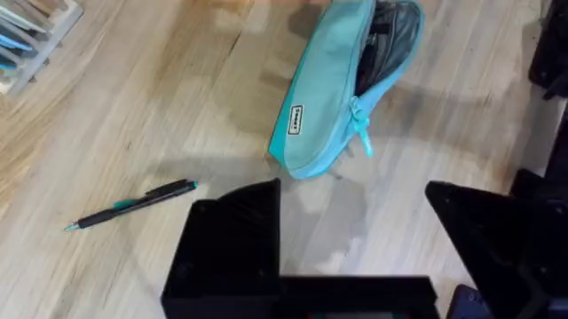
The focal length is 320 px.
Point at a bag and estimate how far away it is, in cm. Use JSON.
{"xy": [343, 85], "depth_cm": 32.1}
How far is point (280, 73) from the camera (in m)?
0.403
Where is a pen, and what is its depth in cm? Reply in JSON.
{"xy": [133, 206], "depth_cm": 35.6}
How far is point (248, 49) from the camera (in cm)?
40.0
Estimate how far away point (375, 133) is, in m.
0.413
